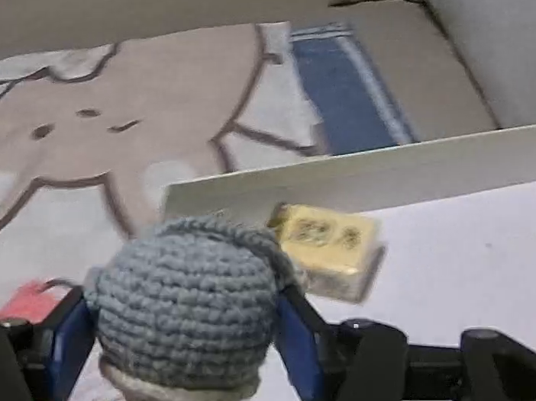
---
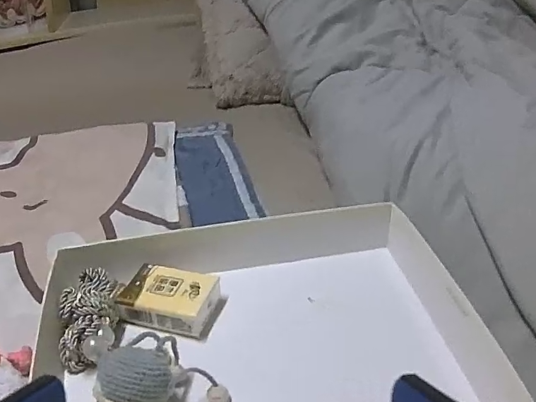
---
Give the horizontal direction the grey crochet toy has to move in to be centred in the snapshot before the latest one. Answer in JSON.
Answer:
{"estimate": "right"}
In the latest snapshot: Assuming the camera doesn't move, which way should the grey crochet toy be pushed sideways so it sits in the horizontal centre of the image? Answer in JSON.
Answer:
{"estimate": "right"}
